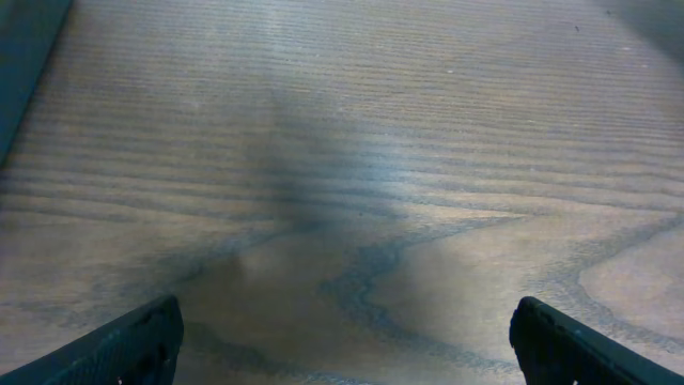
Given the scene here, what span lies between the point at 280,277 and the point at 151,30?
0.159m

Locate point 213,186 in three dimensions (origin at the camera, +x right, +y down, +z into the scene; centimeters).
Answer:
(-6.3, -0.3, 16.7)

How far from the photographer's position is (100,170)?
161 mm

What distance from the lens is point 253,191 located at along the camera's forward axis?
6.64 inches

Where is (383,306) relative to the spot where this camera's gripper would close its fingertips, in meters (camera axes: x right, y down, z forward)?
(0.019, 0.018, 0.063)

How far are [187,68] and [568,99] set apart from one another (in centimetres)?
23.5

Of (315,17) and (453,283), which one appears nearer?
(453,283)

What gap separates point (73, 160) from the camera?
161 millimetres

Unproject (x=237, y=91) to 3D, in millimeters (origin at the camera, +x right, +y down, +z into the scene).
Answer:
(-58, -55, 188)

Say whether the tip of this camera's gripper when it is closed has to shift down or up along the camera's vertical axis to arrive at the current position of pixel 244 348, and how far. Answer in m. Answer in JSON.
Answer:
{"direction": "down", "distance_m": 0.030}

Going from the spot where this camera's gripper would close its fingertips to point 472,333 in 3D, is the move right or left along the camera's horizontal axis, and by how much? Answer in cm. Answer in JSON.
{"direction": "right", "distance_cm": 6.1}

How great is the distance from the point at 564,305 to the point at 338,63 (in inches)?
7.02

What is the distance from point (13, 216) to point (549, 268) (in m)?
0.253

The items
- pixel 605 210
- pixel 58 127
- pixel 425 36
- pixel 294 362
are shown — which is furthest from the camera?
pixel 425 36

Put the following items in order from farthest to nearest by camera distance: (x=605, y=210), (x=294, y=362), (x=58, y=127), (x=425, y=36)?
(x=425, y=36)
(x=605, y=210)
(x=58, y=127)
(x=294, y=362)

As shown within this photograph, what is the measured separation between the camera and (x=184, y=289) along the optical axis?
148 mm

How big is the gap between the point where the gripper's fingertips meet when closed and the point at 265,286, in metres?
0.068

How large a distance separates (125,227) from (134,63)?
0.303ft

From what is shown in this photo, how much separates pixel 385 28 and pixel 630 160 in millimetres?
174

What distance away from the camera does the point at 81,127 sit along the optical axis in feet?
0.550

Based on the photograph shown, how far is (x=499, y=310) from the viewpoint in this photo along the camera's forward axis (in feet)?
0.545

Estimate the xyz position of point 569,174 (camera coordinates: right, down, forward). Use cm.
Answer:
(13.2, -1.1, 20.2)

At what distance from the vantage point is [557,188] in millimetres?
197

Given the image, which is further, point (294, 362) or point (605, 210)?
point (605, 210)

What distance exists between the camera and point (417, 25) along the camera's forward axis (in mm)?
229

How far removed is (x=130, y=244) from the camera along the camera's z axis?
0.151 metres
